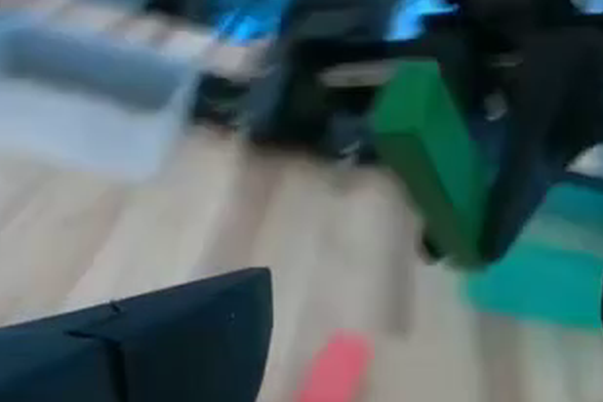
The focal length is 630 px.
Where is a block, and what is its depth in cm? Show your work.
Location: (328, 393)
Opposite edges: (307, 376), (356, 395)
Span in the image = √((356 - 307)² + (395 - 376)²) = 53 px
Physical span ≈ 3.3 cm
Depth = focal length × physical span / span in the image = 630 × 3.3 / 53 = 39.2 cm
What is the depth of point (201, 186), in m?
0.55
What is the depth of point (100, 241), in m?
0.47
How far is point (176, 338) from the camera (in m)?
0.07
